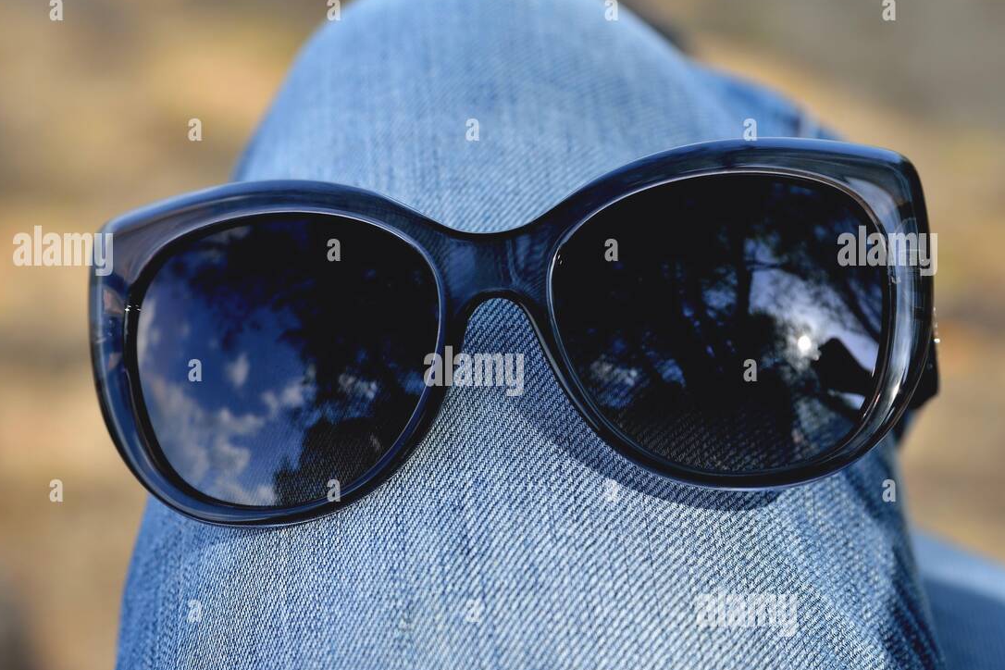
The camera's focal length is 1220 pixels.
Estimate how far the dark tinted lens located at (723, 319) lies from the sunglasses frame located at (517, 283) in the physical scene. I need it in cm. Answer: About 3.6 cm, straight-line.
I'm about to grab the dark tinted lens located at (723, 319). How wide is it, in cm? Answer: About 5.6 cm across.
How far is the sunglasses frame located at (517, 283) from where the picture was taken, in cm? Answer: Around 21.1 cm.
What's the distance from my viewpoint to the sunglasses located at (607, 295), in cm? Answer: Somewhere near 21.0 cm.
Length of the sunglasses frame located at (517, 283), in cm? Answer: That's around 14.3 cm.
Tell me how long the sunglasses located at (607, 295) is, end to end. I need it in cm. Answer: around 14.3 cm
